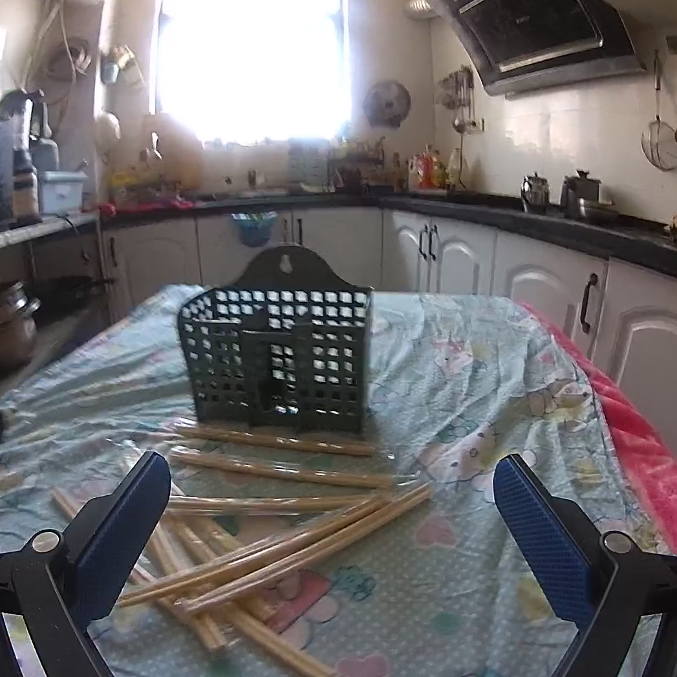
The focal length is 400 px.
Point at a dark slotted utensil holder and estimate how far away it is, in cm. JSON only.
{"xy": [273, 344], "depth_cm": 34.6}
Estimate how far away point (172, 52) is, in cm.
168.3
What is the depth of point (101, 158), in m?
1.62
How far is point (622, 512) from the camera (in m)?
0.23
